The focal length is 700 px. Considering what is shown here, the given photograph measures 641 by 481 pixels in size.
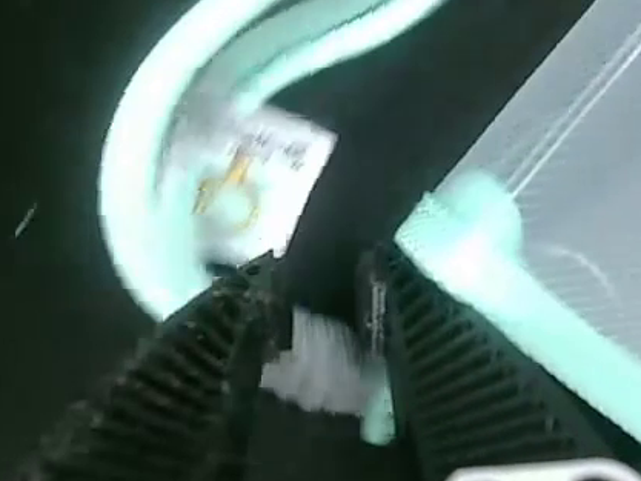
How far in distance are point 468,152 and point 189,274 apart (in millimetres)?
62

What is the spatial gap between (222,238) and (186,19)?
0.04m

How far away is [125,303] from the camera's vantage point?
147 mm

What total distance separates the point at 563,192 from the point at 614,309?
32mm

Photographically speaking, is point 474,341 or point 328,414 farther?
point 328,414

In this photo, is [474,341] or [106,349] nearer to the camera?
[474,341]

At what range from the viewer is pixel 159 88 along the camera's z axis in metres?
0.13

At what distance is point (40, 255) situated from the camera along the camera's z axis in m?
0.14

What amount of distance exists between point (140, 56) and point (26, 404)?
3.03 inches

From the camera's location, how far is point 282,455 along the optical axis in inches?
6.23

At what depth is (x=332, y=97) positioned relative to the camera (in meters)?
0.14

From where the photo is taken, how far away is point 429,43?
130 mm

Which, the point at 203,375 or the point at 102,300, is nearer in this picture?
the point at 203,375

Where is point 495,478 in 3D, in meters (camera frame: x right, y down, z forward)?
(0.020, 0.027, 0.081)

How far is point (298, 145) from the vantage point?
5.47 inches

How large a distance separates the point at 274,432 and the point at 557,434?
3.17 inches

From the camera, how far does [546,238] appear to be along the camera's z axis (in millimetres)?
147

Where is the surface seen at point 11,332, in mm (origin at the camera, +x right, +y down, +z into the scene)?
(-63, 19, 148)

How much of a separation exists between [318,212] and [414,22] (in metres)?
0.04

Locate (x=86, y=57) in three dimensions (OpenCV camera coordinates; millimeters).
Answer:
(-44, -35, 132)

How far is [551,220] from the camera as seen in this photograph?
14.5 cm
